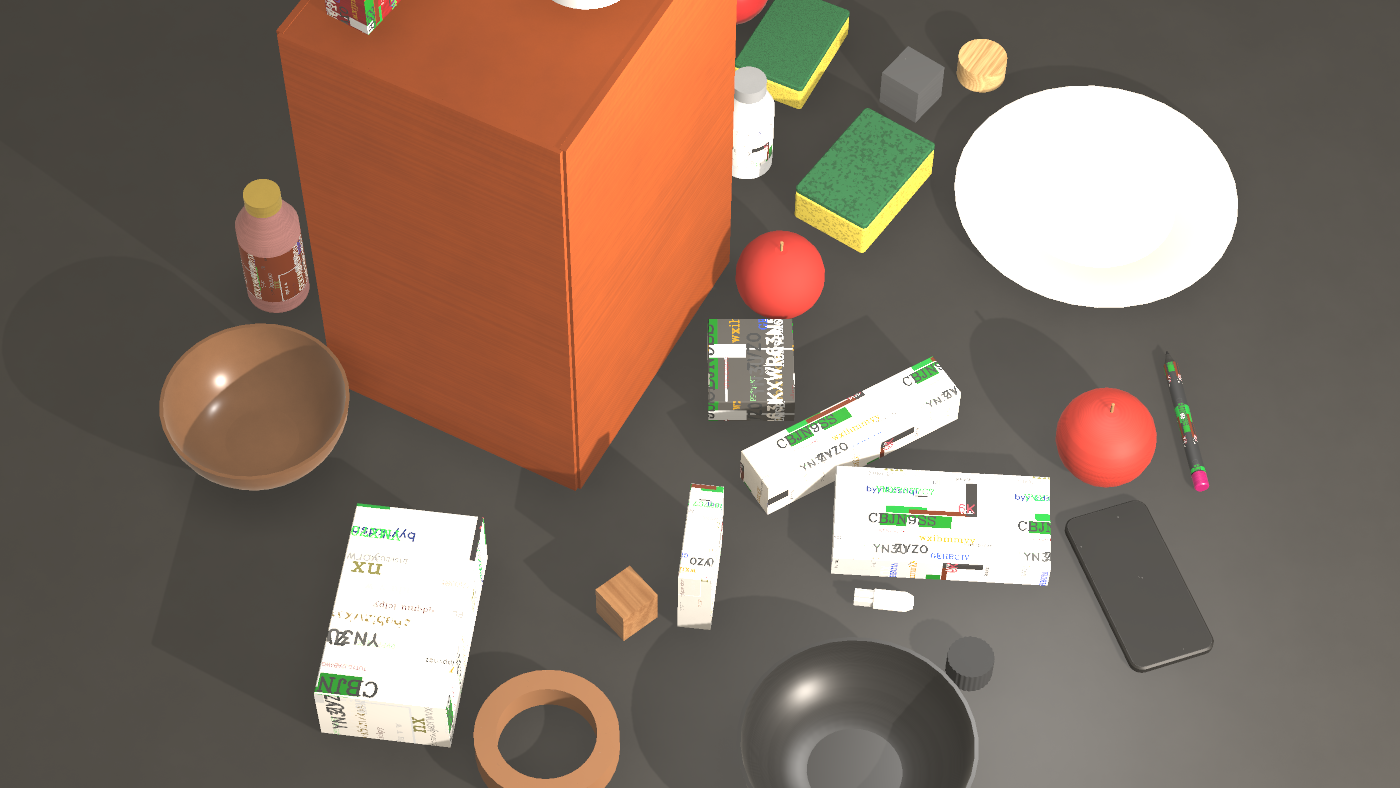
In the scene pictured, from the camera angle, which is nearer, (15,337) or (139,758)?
(139,758)

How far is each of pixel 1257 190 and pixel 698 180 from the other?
529mm

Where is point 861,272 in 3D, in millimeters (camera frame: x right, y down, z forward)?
(136, -102, 2527)

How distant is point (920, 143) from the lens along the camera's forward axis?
2556 millimetres

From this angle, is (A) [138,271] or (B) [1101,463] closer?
(B) [1101,463]

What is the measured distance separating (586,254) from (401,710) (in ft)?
1.205

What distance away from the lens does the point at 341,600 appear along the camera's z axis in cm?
227.0

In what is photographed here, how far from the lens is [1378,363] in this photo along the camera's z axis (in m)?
2.479

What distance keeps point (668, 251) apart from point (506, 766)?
1.400 ft

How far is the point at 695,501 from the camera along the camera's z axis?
7.570 ft

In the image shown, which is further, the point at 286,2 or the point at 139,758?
the point at 286,2

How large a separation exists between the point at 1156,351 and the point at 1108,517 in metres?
0.176

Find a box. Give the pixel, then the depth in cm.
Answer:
(849, 434), 238.7 cm

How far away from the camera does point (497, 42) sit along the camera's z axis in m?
2.108

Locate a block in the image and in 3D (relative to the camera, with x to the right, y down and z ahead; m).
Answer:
(626, 603), at (-0.056, 0.161, 2.303)

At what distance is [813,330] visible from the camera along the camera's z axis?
2493 mm

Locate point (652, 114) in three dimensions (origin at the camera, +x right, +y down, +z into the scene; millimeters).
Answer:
(-35, -204, 2190)

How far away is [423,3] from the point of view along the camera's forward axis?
2.128 meters

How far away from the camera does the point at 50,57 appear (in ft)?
8.710
